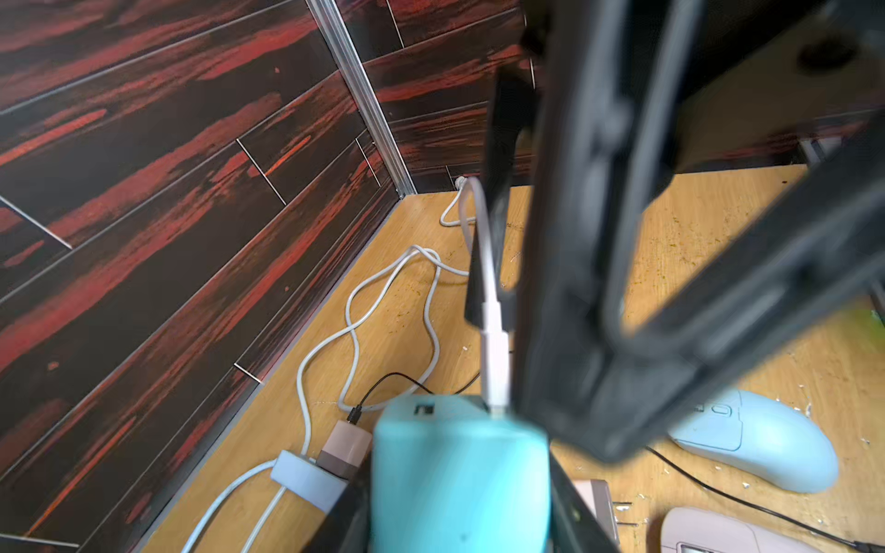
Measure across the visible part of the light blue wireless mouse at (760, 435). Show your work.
True span ≈ 5.5 cm
Edge pixels: (746, 471), (774, 401)
Span in the image = √((774 − 746)² + (471 − 401)²) = 75 px
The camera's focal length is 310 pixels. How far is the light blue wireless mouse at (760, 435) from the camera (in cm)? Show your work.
Distance from the camera = focal length × true span ÷ span in the image = 310 × 5.5 ÷ 75 = 22.7 cm
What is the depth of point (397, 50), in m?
0.56
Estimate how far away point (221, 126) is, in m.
0.44
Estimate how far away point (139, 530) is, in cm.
38.2
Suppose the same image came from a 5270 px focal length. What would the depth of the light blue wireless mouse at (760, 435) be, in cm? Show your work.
Distance from the camera = focal length × true span ÷ span in the image = 5270 × 5.5 ÷ 75 = 386.5 cm
